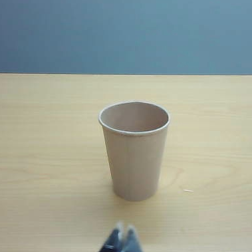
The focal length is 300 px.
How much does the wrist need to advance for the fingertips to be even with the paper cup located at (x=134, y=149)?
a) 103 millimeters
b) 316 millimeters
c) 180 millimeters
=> c
